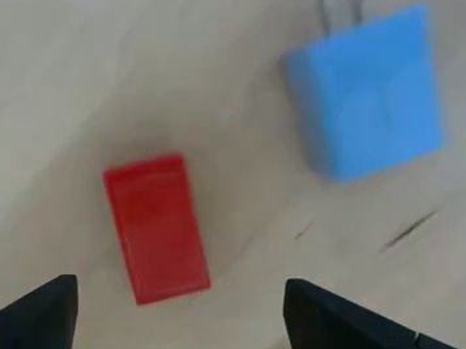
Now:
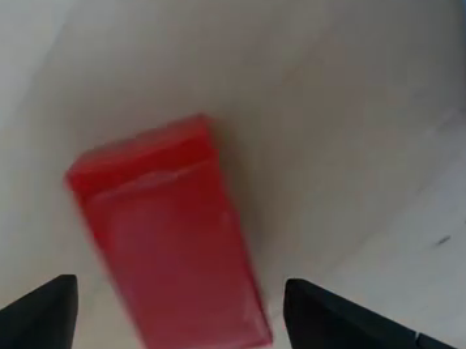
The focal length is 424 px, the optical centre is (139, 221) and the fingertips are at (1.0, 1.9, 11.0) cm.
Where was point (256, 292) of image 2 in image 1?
[202, 254]
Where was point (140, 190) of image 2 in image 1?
[146, 182]
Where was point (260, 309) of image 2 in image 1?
[204, 265]
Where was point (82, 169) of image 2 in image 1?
[112, 168]
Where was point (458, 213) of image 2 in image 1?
[303, 220]
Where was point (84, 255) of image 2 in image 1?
[96, 231]
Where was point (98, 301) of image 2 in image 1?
[100, 267]
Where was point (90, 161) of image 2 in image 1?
[116, 166]
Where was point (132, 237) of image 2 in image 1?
[135, 212]
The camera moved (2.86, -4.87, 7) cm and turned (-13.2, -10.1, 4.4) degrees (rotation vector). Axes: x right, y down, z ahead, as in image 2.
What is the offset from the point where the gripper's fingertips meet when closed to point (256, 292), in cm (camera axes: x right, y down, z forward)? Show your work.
In image 1: (202, 254)
Lens distortion: small
With the camera's turn undone = (202, 254) rotated by (13.2, 10.1, -4.4) degrees = (281, 147)
Parallax in y = 147 - 292 = -145 px
Pixels from centre = 147 - 221 = -74 px
Depth = (focal length * move down - pixels from centre * move ahead) / parallax = (424 * (-4.87) - (-74) * 7) / (-145) = (-2064.88 - (-518)) / (-145) = -1546.88 / (-145) = 10.7 cm
Right of the camera = (x - centre x) * depth / focal length = (256 - 139) * 10.7 / 424 = 3.0 cm
Down from the camera = (y - centre y) * depth / focal length = (292 - 221) * 10.7 / 424 = 1.8 cm
From the fingertips = (right, down, depth) - fingertips = (3.0, 1.8, 10.7) - (1.0, 1.9, 11.0) = (2.0, -0.1, -0.3) cm
Between the fingers? yes
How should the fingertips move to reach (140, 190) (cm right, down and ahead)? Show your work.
In image 1: (146, 182)
Lens distortion: small
With the camera's turn undone = (146, 182) rotated by (13.2, 10.1, -4.4) degrees = (217, 74)
Parallax in y = 74 - 190 = -116 px
Pixels from centre = 74 - 221 = -147 px
Depth = (focal length * move down - pixels from centre * move ahead) / parallax = (424 * (-4.87) - (-147) * 7) / (-116) = (-2064.88 - (-1029)) / (-116) = -1035.88 / (-116) = 8.9 cm
Right of the camera = (x - centre x) * depth / focal length = (140 - 139) * 8.9 / 424 = 0.0 cm
Down from the camera = (y - centre y) * depth / focal length = (190 - 221) * 8.9 / 424 = -0.7 cm
From the fingertips = (right, down, depth) - fingertips = (0.0, -0.7, 8.9) - (1.0, 1.9, 11.0) = (-1.0, -2.6, -2.1) cm
Between the fingers? no
